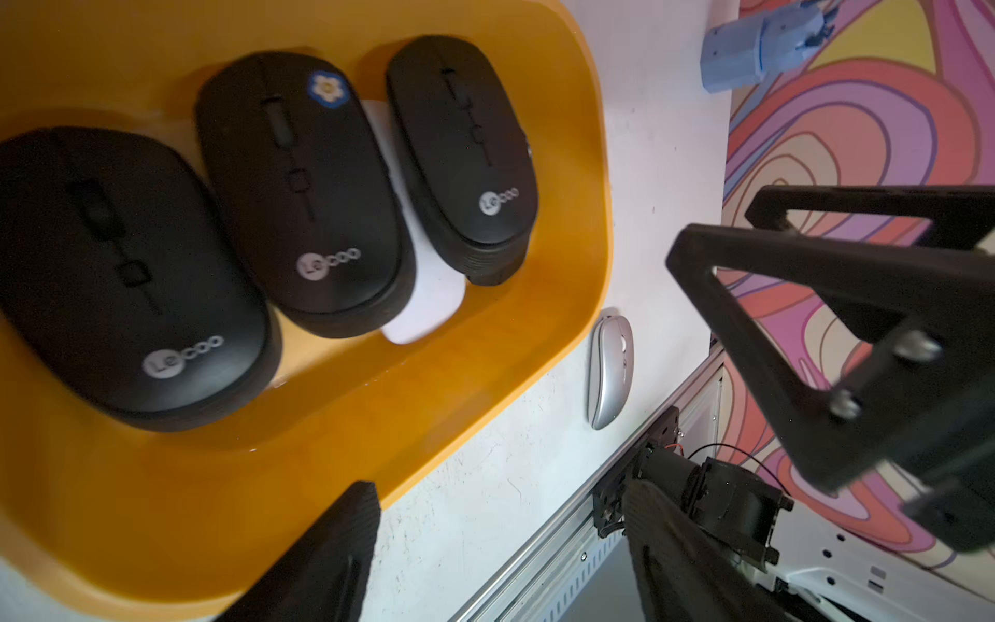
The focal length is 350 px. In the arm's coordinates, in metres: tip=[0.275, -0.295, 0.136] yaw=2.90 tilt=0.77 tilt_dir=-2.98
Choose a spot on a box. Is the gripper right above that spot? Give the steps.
Box: pixel (333, 430)
Going straight down, the gripper lands at: (347, 374)
Error right in the picture ≈ -0.013 m
Error up in the picture ≈ -0.020 m
Picture right, in the arm's axes = (cos(yaw), sin(yaw)) = (cos(2.90), sin(2.90)) = (-0.971, 0.239)
Picture up, in the arm's axes = (-sin(yaw), cos(yaw)) = (-0.239, -0.971)
Move = error right × picture right + error up × picture up = -0.013 × (-0.971, 0.239) + (-0.020) × (-0.239, -0.971) = (0.017, 0.016) m
Target = tip + move = (0.275, -0.295) + (0.017, 0.016) = (0.292, -0.279) m
Distance to move = √(0.017² + 0.016²) = 0.023 m
Lined up (within 0.02 m)? 0.023 ≥ 0.02, so no
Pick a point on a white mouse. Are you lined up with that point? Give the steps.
White mouse: pixel (430, 302)
Going straight down, the gripper lands at: (347, 374)
Error right in the picture ≈ 0.038 m
Error up in the picture ≈ 0.035 m
Picture right, in the arm's axes = (cos(yaw), sin(yaw)) = (cos(2.90), sin(2.90)) = (-0.971, 0.239)
Picture up, in the arm's axes = (-sin(yaw), cos(yaw)) = (-0.239, -0.971)
Move = error right × picture right + error up × picture up = 0.038 × (-0.971, 0.239) + 0.035 × (-0.239, -0.971) = (-0.045, -0.025) m
Target = tip + move = (0.275, -0.295) + (-0.045, -0.025) = (0.230, -0.320) m
Distance to move = √((-0.045)² + (-0.025)²) = 0.051 m
Lined up (within 0.02 m)? 0.051 ≥ 0.02, so no
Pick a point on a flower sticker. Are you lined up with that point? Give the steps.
Flower sticker: pixel (328, 88)
Going straight down, the gripper lands at: (347, 374)
Error right in the picture ≈ -0.011 m
Error up in the picture ≈ 0.116 m
Picture right, in the arm's axes = (cos(yaw), sin(yaw)) = (cos(2.90), sin(2.90)) = (-0.971, 0.239)
Picture up, in the arm's axes = (-sin(yaw), cos(yaw)) = (-0.239, -0.971)
Move = error right × picture right + error up × picture up = -0.011 × (-0.971, 0.239) + 0.116 × (-0.239, -0.971) = (-0.017, -0.115) m
Target = tip + move = (0.275, -0.295) + (-0.017, -0.115) = (0.258, -0.410) m
Distance to move = √((-0.017)² + (-0.115)²) = 0.116 m
Lined up (within 0.02 m)? 0.116 ≥ 0.02, so no
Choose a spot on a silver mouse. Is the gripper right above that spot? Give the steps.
Silver mouse: pixel (609, 365)
Going straight down, the gripper lands at: (347, 374)
Error right in the picture ≈ 0.224 m
Error up in the picture ≈ -0.046 m (measured parallel to the ground, though from here the point appears above the landing spot)
Picture right, in the arm's axes = (cos(yaw), sin(yaw)) = (cos(2.90), sin(2.90)) = (-0.971, 0.239)
Picture up, in the arm's axes = (-sin(yaw), cos(yaw)) = (-0.239, -0.971)
Move = error right × picture right + error up × picture up = 0.224 × (-0.971, 0.239) + (-0.046) × (-0.239, -0.971) = (-0.207, 0.098) m
Target = tip + move = (0.275, -0.295) + (-0.207, 0.098) = (0.068, -0.197) m
Distance to move = √((-0.207)² + 0.098²) = 0.229 m
Lined up (within 0.02 m)? 0.229 ≥ 0.02, so no
